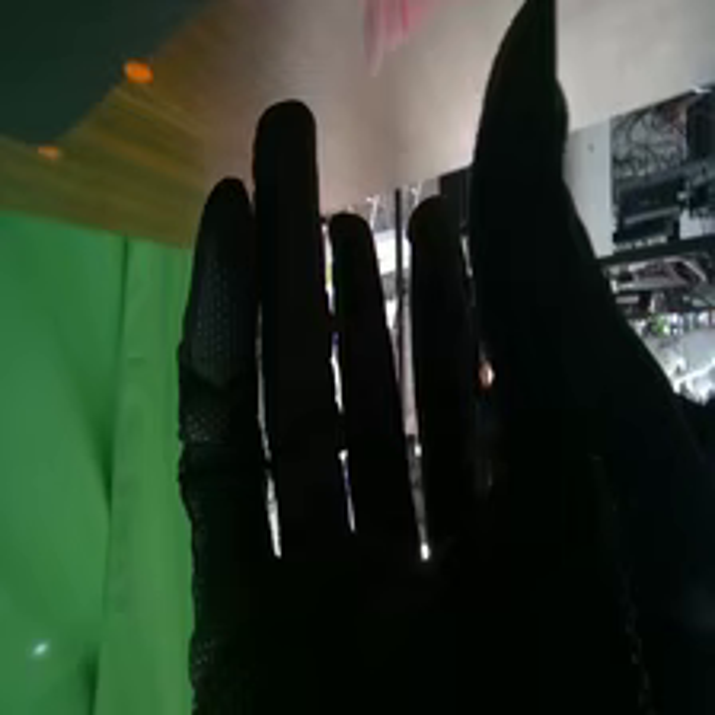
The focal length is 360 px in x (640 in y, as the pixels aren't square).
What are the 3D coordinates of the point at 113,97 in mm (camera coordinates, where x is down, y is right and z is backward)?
(-88, -150, -217)

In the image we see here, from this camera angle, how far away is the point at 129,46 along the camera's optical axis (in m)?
0.187

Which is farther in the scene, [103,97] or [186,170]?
[186,170]

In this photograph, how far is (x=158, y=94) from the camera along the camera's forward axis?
0.220 m

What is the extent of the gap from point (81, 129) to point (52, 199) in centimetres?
11.2

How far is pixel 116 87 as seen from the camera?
211mm

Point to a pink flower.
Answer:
[391, 23]

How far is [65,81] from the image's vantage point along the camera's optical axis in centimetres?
20.3

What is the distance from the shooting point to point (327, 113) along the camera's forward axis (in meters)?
0.260

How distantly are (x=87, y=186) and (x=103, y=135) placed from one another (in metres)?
0.075

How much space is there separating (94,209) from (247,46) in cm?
23.5

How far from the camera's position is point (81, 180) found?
0.294m

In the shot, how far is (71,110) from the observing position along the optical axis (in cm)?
22.3

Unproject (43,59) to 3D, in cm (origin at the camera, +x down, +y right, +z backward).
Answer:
(-8.9, -16.9, -19.1)

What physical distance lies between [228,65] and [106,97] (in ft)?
0.253

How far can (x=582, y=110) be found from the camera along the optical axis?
286mm
